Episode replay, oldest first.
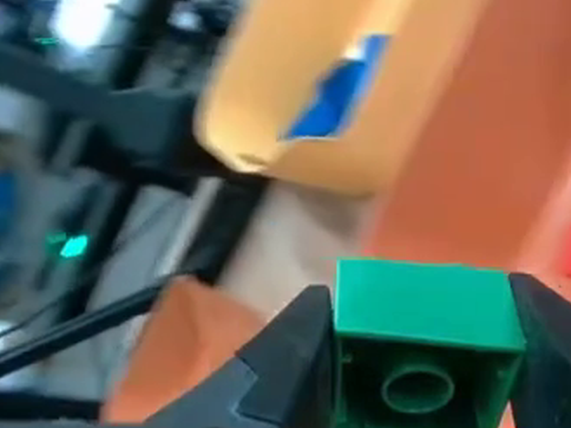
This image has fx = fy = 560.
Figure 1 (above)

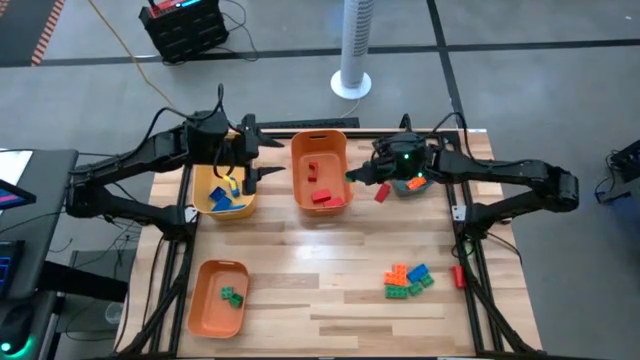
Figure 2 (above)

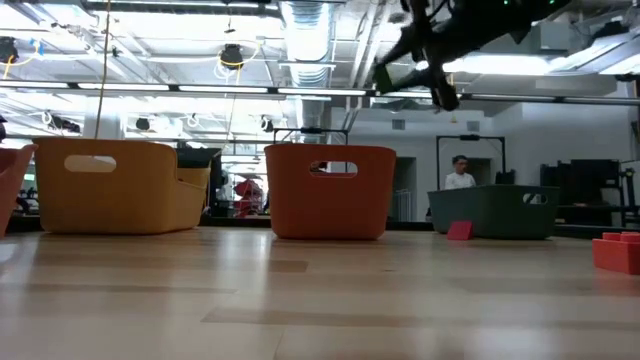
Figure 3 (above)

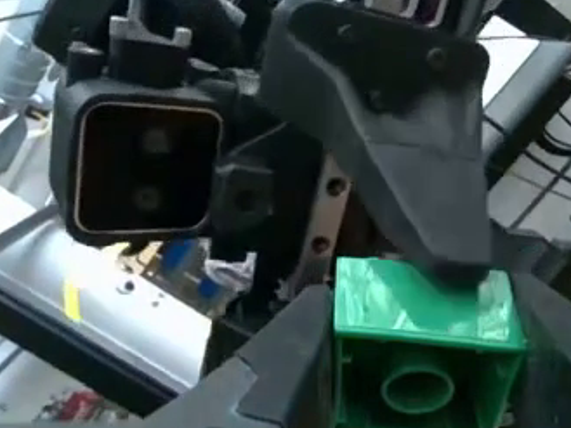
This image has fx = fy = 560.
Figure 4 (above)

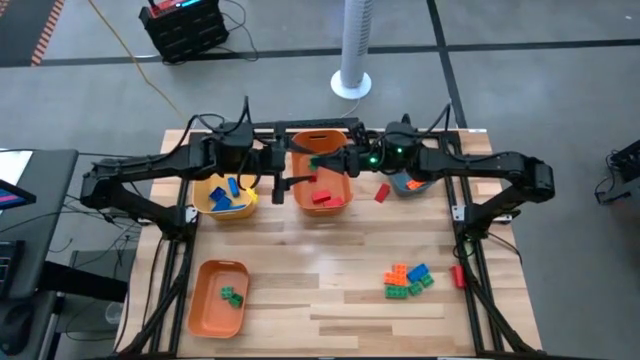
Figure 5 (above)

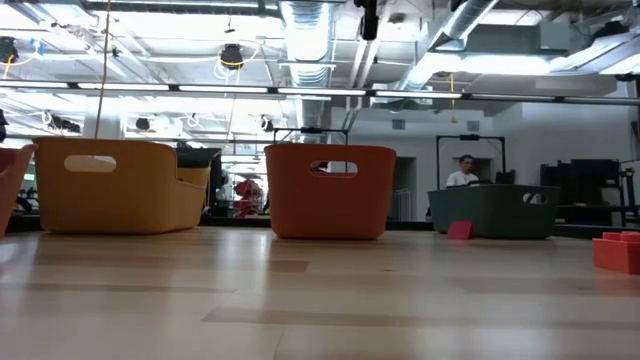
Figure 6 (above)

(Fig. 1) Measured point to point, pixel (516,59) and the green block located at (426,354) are twenty-five centimetres apart.
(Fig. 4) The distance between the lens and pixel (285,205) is eighteen centimetres.
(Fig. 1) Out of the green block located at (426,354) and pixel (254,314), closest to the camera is the green block located at (426,354).
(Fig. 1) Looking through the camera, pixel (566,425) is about six centimetres away.
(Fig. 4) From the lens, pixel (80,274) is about four hundred twenty-five centimetres away.
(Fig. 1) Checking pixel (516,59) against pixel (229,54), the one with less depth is pixel (516,59).
